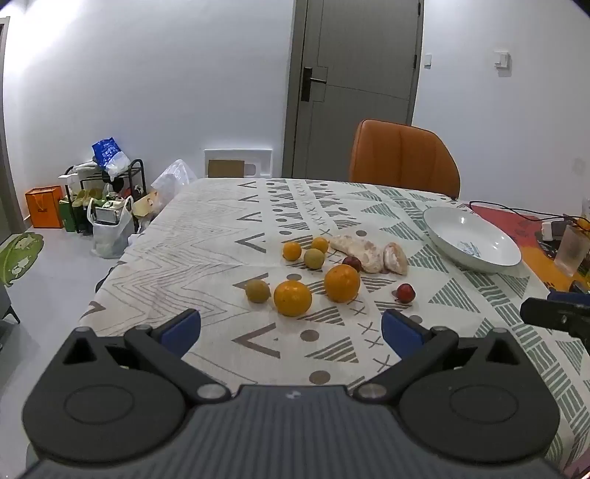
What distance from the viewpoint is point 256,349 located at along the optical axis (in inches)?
9.33

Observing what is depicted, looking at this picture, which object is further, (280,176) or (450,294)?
(280,176)

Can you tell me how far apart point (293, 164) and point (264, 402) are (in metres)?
1.86

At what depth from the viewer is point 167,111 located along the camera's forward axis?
1532mm

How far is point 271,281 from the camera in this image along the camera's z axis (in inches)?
12.94

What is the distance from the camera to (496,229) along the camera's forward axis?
17.54 inches

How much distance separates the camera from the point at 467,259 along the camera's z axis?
1.157 ft

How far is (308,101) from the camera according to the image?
1604mm

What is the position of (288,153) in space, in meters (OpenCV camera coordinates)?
(-0.032, -0.627, 1.776)

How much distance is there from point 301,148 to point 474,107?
1136 millimetres

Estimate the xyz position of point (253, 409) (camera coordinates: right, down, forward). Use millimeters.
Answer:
(-9, 36, 53)

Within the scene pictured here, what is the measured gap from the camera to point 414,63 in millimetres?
1468

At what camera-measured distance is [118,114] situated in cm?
147.2

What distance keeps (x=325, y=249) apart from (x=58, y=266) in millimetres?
1892

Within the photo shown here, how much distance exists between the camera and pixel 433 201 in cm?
62.4

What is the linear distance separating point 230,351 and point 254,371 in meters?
0.03

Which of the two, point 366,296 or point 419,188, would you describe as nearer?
point 366,296

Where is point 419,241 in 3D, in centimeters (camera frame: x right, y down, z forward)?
(21.6, -0.8, 43.3)

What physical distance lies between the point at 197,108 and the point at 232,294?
1.67 metres

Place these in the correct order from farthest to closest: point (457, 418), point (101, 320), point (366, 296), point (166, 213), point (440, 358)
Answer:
1. point (166, 213)
2. point (366, 296)
3. point (101, 320)
4. point (440, 358)
5. point (457, 418)

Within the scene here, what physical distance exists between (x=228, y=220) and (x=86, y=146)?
1948 mm

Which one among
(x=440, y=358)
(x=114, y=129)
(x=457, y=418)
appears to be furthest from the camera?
(x=114, y=129)

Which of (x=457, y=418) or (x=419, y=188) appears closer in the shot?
(x=457, y=418)
